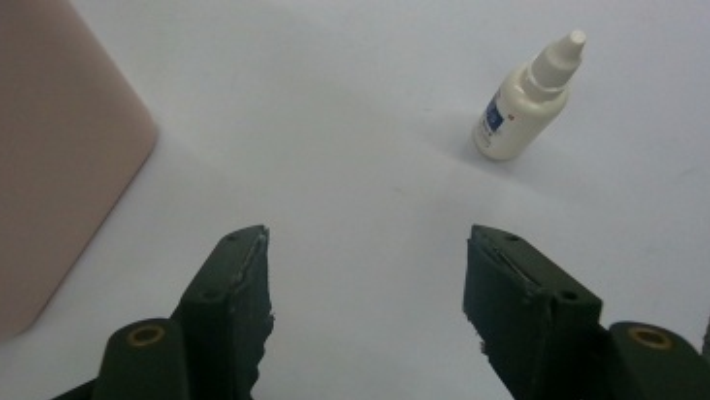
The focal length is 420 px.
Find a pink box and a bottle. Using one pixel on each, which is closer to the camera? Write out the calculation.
Pink box: at (12, 166), depth ≈ 16.4 cm
Bottle: at (526, 96), depth ≈ 19.5 cm
Depths: 16.4 < 19.5
Closer to the camera: pink box
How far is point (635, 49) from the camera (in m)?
0.264
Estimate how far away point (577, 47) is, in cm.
16.8
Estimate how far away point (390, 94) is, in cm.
25.7
